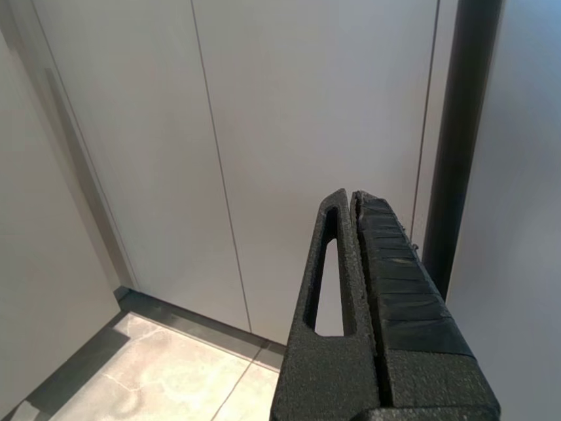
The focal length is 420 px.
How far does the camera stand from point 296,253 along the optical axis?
71.5 centimetres

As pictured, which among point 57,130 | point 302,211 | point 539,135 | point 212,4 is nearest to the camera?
point 539,135

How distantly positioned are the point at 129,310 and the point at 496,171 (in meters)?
0.99

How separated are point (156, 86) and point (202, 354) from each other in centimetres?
63.3

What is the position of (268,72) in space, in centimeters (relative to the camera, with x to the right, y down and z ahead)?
(-1.5, -18.0, 55.5)

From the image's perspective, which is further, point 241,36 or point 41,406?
point 41,406

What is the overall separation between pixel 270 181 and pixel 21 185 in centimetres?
42.3

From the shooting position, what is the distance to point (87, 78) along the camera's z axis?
72.1 centimetres

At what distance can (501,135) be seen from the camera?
36.9cm

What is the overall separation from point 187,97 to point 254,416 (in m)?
0.65

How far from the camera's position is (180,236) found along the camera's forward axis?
84.2 centimetres

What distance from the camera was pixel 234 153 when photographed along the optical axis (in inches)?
26.05

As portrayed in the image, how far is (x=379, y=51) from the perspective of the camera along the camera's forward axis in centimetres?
47.2

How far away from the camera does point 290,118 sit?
22.71 inches

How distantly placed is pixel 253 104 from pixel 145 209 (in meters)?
0.36

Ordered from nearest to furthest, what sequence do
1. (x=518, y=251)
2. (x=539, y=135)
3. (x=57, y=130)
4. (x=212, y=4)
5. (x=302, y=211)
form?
(x=539, y=135) → (x=518, y=251) → (x=212, y=4) → (x=302, y=211) → (x=57, y=130)

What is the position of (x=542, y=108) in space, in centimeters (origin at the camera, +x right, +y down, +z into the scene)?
(22.1, -8.7, 33.5)

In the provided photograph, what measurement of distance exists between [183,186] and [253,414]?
49.9 cm

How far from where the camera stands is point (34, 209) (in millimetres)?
764

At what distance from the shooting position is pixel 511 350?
19.66 inches

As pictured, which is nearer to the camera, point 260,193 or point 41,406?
point 260,193

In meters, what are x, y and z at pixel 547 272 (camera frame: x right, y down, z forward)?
(0.284, 0.065, 0.418)
